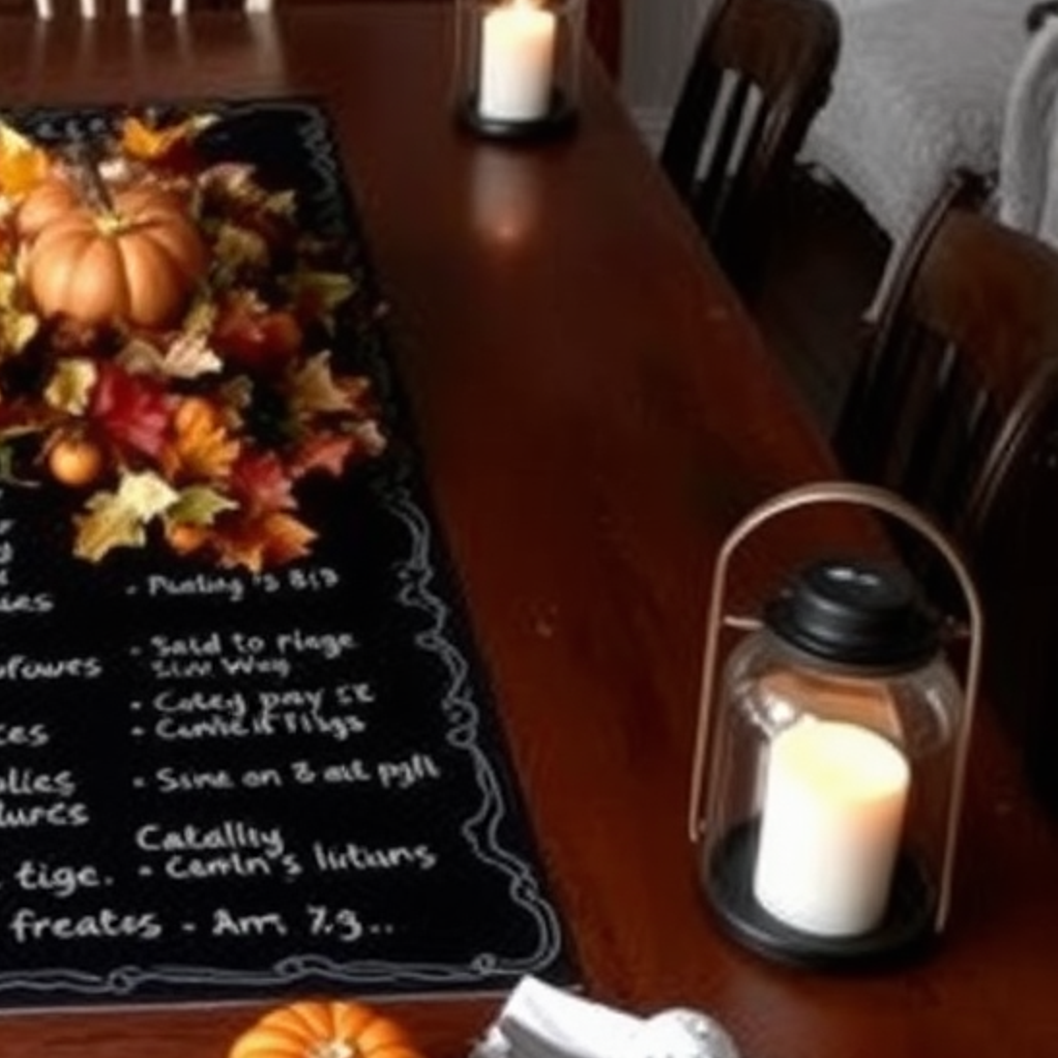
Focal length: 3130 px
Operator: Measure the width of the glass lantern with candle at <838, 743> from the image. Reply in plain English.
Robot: Around 0.11 meters, I'd say.
